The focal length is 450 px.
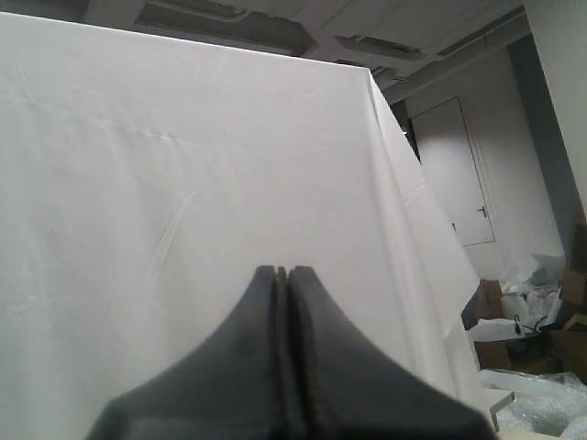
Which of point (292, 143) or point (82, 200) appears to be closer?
point (82, 200)

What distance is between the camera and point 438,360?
1094mm

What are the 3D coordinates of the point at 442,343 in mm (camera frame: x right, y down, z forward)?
(370, 353, 1116)

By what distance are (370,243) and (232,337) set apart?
3.344 feet

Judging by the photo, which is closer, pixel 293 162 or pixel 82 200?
pixel 82 200

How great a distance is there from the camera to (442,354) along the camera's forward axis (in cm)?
110.5

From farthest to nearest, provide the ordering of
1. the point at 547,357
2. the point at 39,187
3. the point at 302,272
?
the point at 547,357, the point at 39,187, the point at 302,272

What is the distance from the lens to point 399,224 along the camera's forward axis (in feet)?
3.727

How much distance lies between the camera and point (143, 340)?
2.421ft

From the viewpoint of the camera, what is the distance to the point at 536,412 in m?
1.708

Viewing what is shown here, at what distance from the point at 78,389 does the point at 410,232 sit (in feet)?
2.633

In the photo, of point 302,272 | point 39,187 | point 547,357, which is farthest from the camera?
point 547,357

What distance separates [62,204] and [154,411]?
745 millimetres

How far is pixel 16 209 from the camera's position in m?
0.678

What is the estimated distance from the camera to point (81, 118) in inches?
30.10

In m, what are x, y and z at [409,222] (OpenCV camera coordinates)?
(0.305, 0.058, 1.169)

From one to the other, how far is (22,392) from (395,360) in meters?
0.735

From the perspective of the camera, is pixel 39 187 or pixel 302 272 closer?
pixel 302 272

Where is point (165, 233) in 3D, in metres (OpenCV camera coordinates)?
(-0.221, 0.059, 0.794)

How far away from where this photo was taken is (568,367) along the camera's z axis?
275.5 cm

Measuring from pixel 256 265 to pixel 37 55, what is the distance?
1.721 feet

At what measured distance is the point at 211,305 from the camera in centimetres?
81.3

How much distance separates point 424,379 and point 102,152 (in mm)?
857
